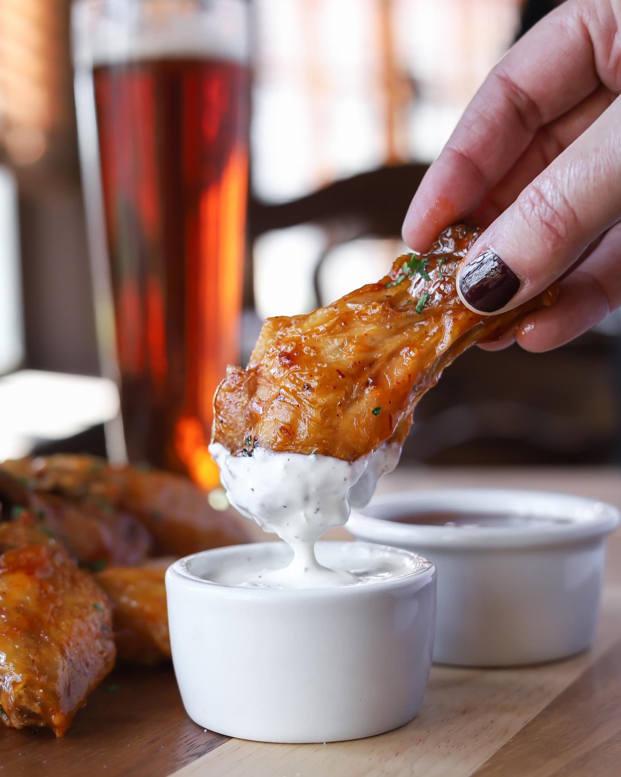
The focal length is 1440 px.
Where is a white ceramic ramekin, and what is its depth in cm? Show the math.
Position in the image: (301, 647)
Edges: (171, 642), (429, 652)
Size in the image = √((429 - 171)² + (652 - 642)²) = 258 px
Physical size ≈ 6.2 cm
Depth = focal length × physical size / size in the image = 1440 × 6.2 / 258 = 34.6 cm
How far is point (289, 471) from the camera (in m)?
0.35
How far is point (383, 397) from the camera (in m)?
0.36
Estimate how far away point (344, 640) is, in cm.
34.1
